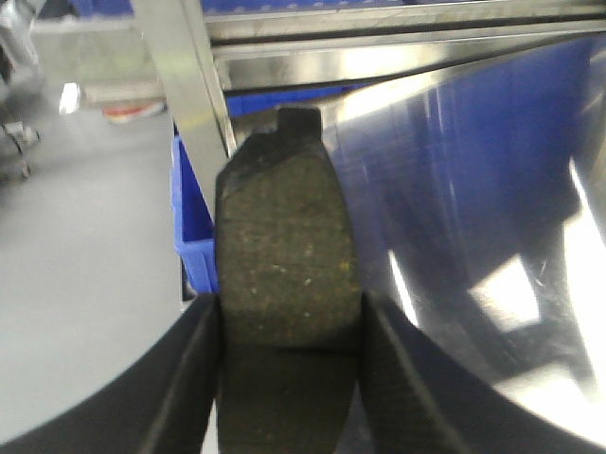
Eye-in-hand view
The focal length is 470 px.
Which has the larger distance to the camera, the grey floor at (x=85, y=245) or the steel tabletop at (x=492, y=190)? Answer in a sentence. Of the grey floor at (x=85, y=245) and the steel tabletop at (x=492, y=190), the more distant from the viewpoint is the grey floor.
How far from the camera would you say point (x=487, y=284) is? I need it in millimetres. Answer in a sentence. Seen from the camera, point (x=487, y=284) lies at a depth of 348 mm.
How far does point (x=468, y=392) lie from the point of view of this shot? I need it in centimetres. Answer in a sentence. The depth of point (x=468, y=392) is 7.5 cm.
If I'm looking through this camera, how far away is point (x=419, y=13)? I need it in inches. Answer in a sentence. The depth of point (x=419, y=13) is 23.3 in.
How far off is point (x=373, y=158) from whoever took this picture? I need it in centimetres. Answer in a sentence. Point (x=373, y=158) appears at a camera distance of 47.5 cm.
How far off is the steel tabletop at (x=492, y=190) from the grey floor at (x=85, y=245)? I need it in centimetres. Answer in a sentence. The vector from the grey floor at (x=85, y=245) to the steel tabletop at (x=492, y=190) has a length of 147.8 cm.
